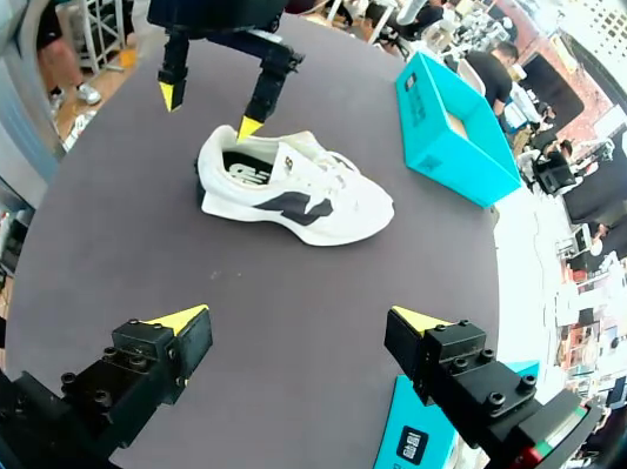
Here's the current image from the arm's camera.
**Before the grasp: does the white sneaker at (287,181) fit within a 2 inches grip aperture?
A) Yes
B) No**
B

**Say which is more distant from the camera: the white sneaker at (287,181) or the black insole at (253,172).
A) the black insole
B) the white sneaker**
A

**The white sneaker at (287,181) is how far from the black insole at (253,172)?
A) 3.0 inches
B) 1.9 inches
C) 5.0 inches**
A

